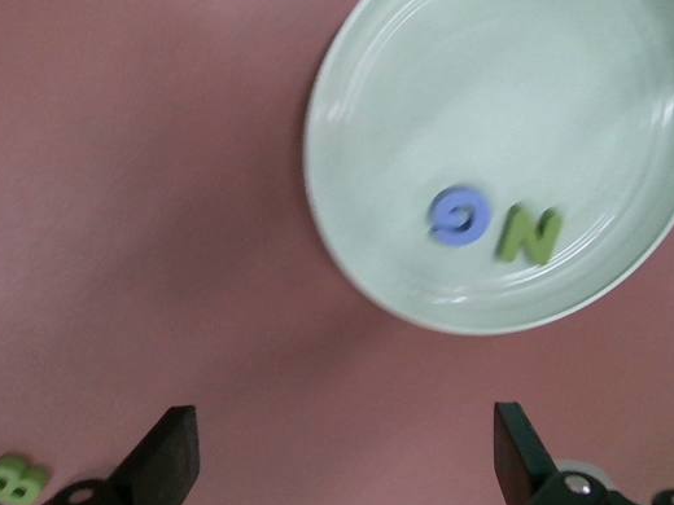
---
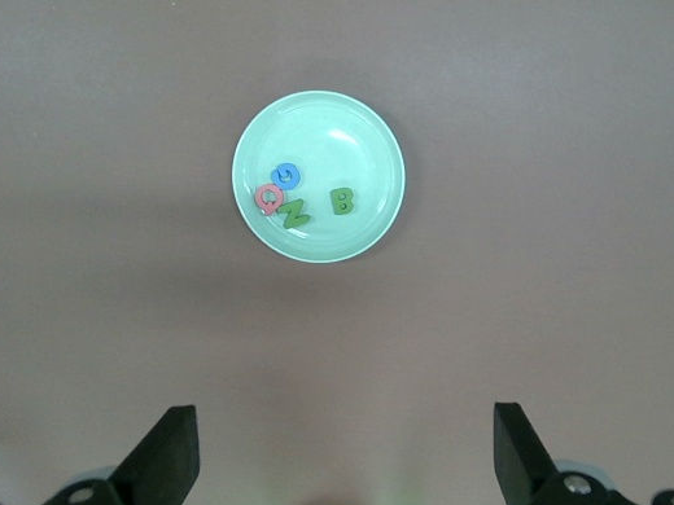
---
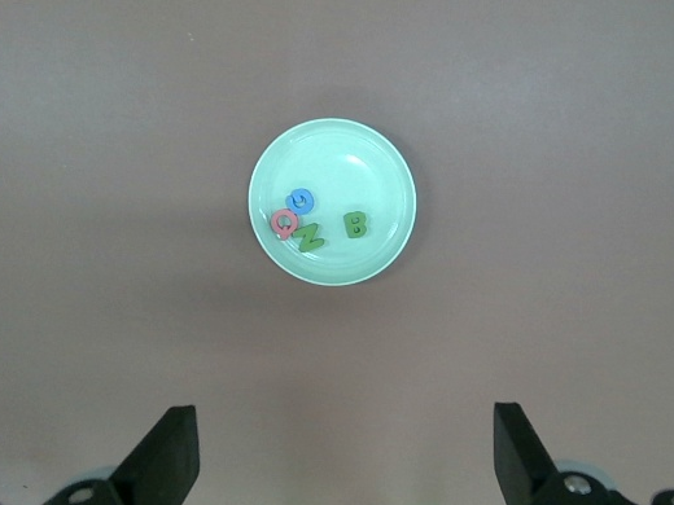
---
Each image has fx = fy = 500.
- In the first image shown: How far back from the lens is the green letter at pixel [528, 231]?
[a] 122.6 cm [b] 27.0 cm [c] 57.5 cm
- [b] 27.0 cm
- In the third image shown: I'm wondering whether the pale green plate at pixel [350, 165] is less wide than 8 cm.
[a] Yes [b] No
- [b] No
